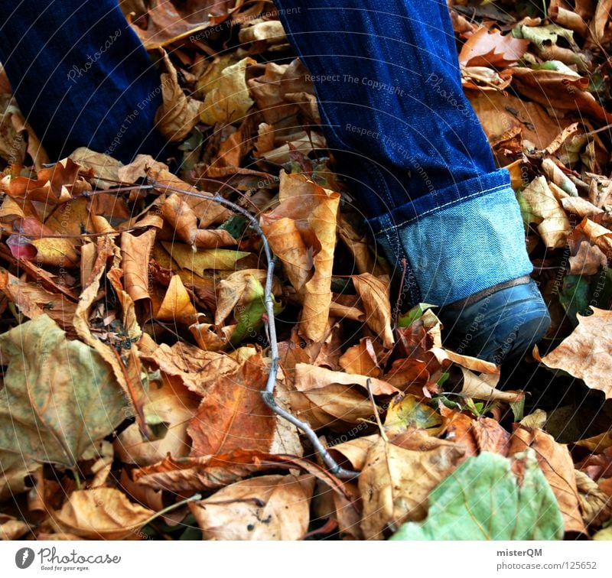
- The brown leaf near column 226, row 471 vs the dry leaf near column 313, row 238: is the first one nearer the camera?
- yes
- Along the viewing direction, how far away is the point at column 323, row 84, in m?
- 1.008 m
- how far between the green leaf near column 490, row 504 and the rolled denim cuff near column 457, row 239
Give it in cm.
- 31.8 cm
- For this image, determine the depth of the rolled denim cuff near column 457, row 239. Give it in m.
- 1.001 m
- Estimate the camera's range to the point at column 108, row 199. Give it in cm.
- 104.1 cm
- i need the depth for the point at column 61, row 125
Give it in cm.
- 110.5 cm
